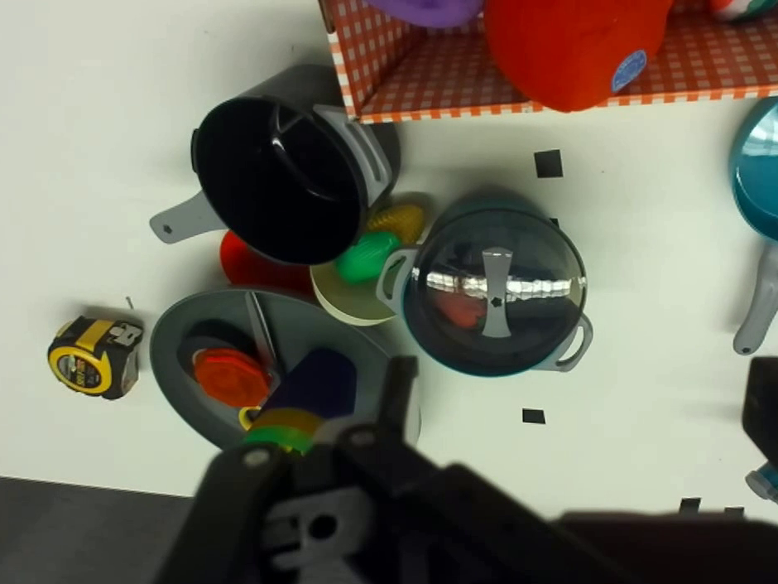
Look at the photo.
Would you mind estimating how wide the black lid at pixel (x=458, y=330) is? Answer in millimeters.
116 mm

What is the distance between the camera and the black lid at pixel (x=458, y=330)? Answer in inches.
16.5 in

